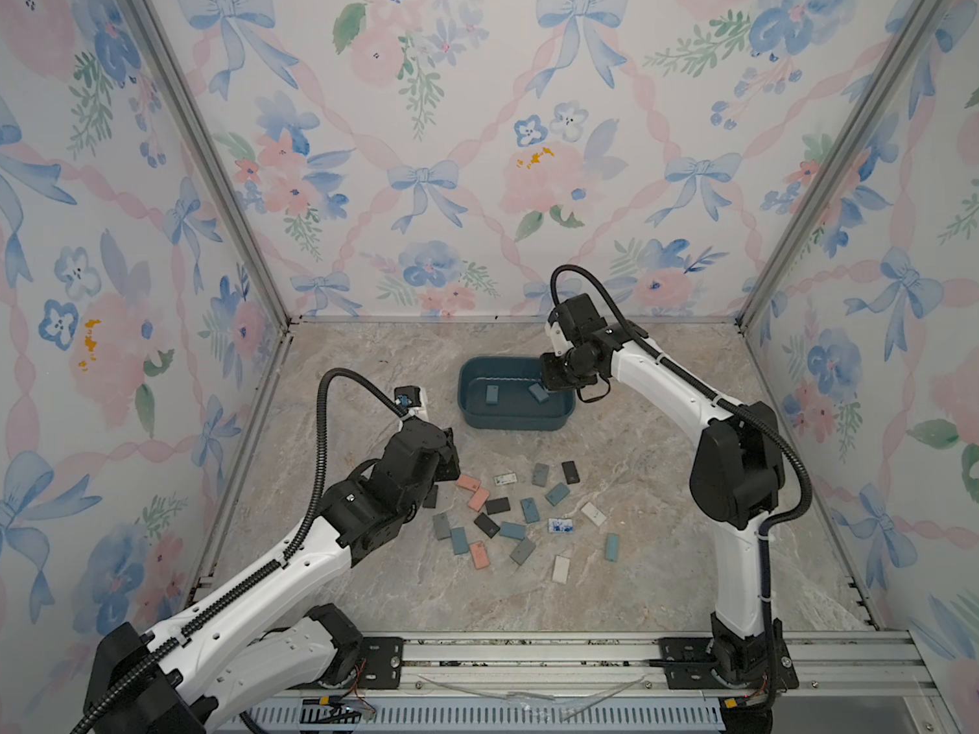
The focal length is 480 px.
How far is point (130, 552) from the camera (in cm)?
73.7
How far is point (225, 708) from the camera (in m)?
0.484
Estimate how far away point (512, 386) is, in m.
1.084
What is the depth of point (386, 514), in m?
0.550
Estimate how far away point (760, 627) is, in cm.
63.6
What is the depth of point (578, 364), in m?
0.792
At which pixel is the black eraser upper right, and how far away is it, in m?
(569, 469), 0.965 m
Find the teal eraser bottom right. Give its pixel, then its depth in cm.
(612, 541), 87.2 cm
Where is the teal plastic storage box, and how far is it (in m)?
(496, 393), 1.074 m
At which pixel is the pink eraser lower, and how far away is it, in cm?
(478, 500), 92.1 cm
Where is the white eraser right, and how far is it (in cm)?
(597, 517), 90.0 cm
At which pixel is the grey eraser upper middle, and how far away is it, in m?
(540, 478), 0.950 m
